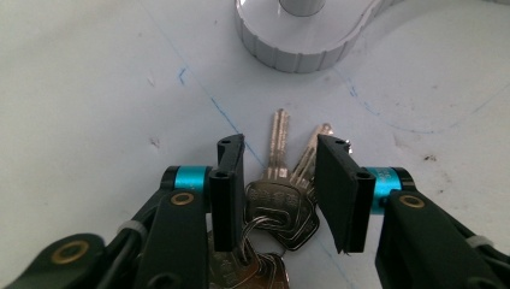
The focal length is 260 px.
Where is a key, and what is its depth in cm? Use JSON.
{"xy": [273, 196], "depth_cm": 10.8}
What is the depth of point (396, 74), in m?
0.118
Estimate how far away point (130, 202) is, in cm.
10.9
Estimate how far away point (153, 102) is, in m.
0.117
